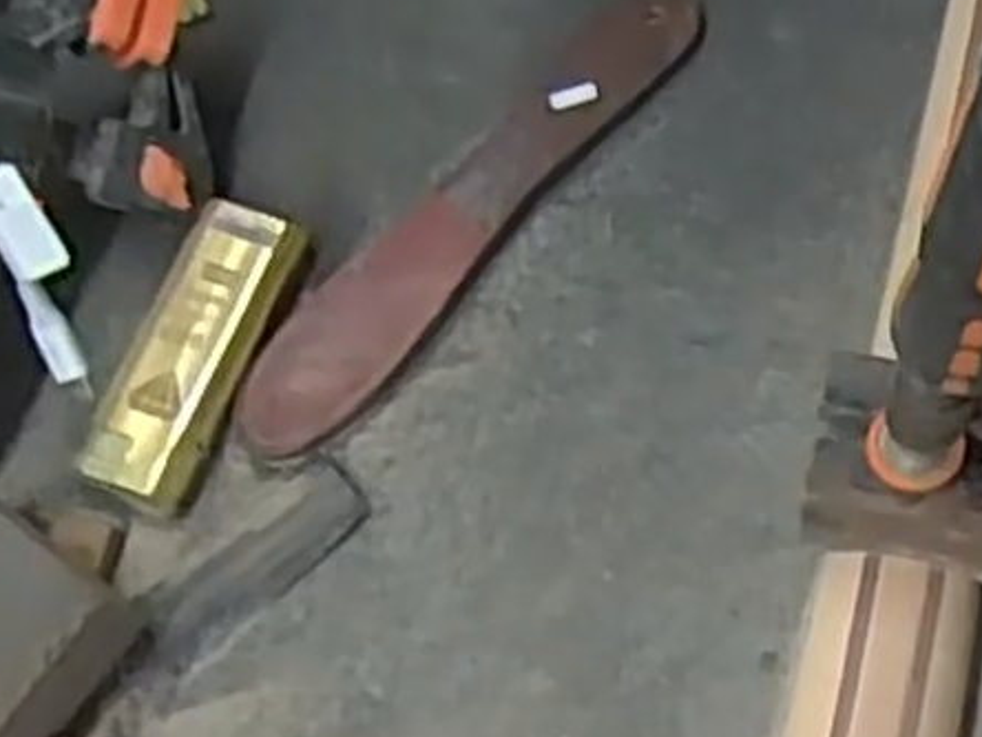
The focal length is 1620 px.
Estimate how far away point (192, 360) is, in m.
0.544
